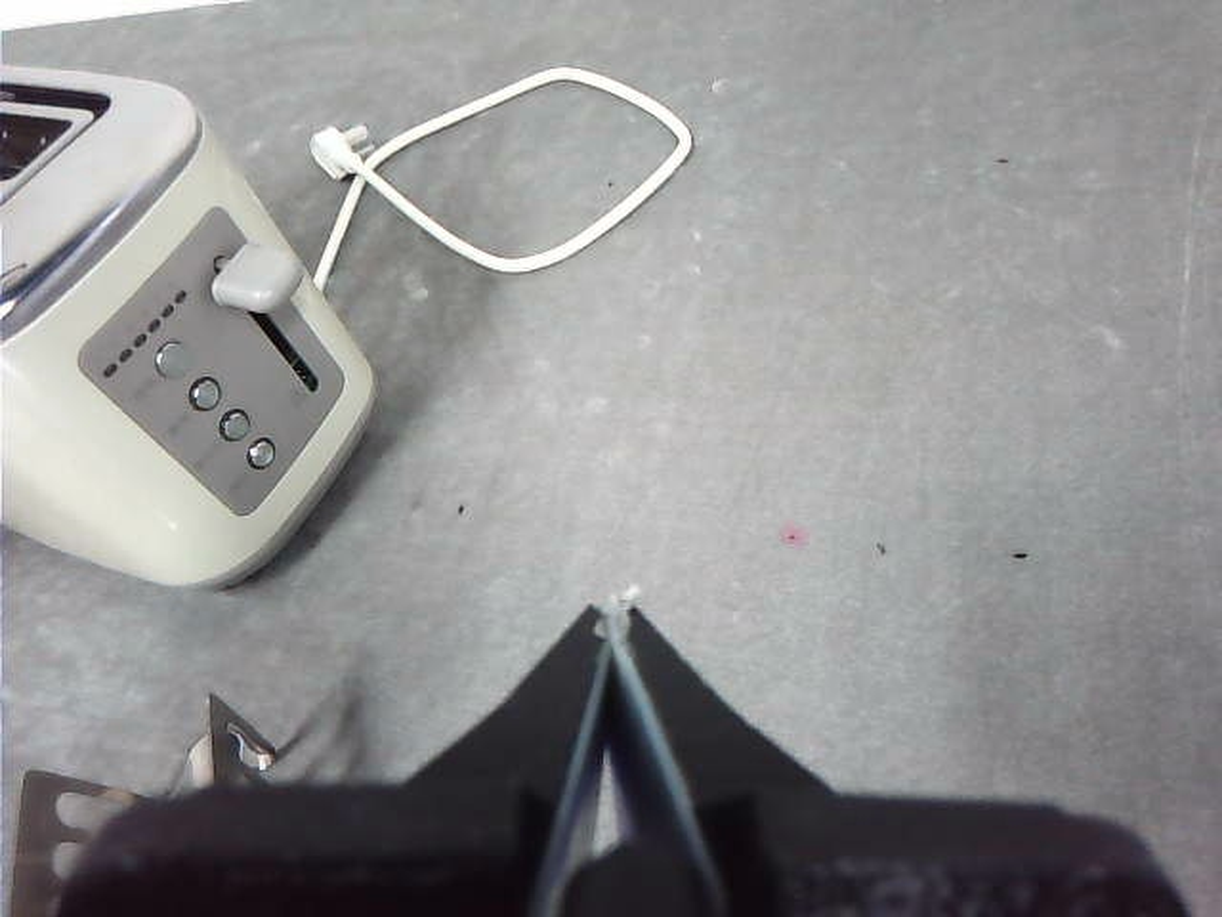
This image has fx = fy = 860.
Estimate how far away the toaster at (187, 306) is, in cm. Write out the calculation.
True size ≈ 20.4 cm
Opposite edges: (187, 100), (187, 583)
Apparent size = 583 − 100 = 483 px
Depth = focal length × true size ÷ apparent size = 860 × 20.4 ÷ 483 = 36.3 cm
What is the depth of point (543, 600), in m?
0.38
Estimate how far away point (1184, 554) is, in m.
0.34
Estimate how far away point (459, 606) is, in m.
0.39
